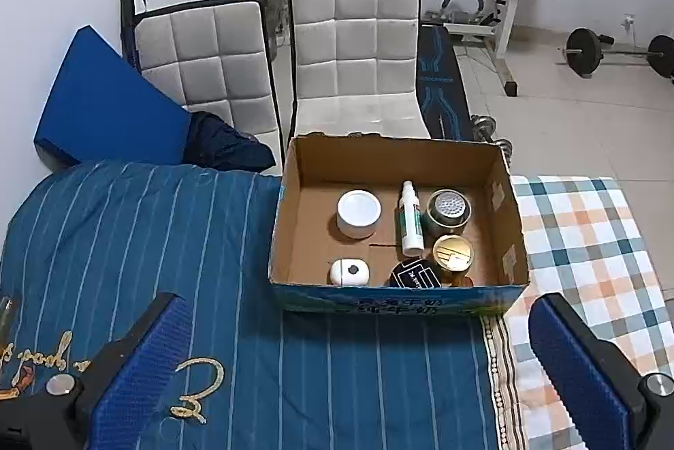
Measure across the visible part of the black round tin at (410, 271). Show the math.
Actual size ≈ 6.8 cm
Edge pixels: (391, 271), (439, 273)
Apparent size = √((439 - 391)² + (273 - 271)²) = 48 px
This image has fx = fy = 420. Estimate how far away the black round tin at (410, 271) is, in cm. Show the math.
Distance = focal length · actual size / apparent size = 420 · 6.8 / 48 = 59.5 cm
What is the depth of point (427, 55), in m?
1.887
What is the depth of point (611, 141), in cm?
185.1
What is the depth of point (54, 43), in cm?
66.7
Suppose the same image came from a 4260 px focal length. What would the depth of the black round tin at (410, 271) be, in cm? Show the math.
Distance = focal length · actual size / apparent size = 4260 · 6.8 / 48 = 603.5 cm
